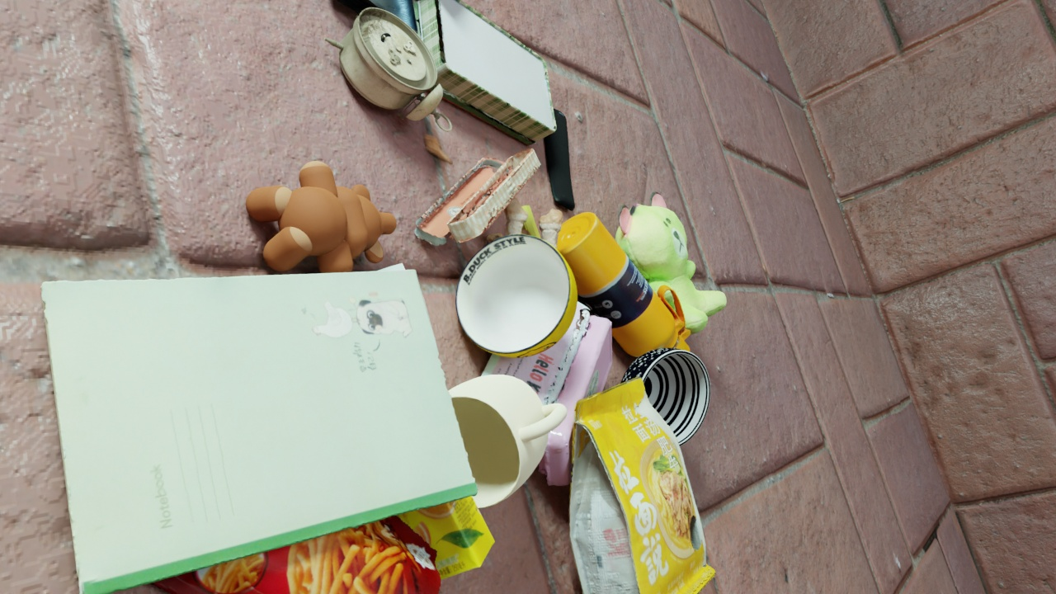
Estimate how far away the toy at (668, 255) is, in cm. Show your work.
Opposite edges: (622, 208), (707, 322)
Physical size ≈ 19.5 cm
Size in pixels = √((707 − 622)² + (322 − 208)²) = 142 px
Focal length ≈ 760 px
Distance = focal length × physical size / size in pixels = 760 × 19.5 / 142 = 104.4 cm
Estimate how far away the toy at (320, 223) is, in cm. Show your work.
Opposite edges: (249, 215), (394, 216)
Physical size ≈ 11.7 cm
Size in pixels = √((394 − 249)² + (216 − 215)²) = 145 px
Distance = focal length × physical size / size in pixels = 760 × 11.7 / 145 = 61.3 cm
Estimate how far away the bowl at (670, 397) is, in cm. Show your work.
Opposite edges: (634, 359), (698, 429)
Physical size ≈ 11.5 cm
Size in pixels = √((698 − 634)² + (429 − 359)²) = 95 px
Distance = focal length × physical size / size in pixels = 760 × 11.5 / 95 = 92.0 cm
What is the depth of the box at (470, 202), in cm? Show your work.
Opposite edges: (430, 244), (532, 149)
Physical size ≈ 14.3 cm
Size in pixels = √((532 − 430)² + (244 − 149)²) = 139 px
Distance = focal length × physical size / size in pixels = 760 × 14.3 / 139 = 78.2 cm
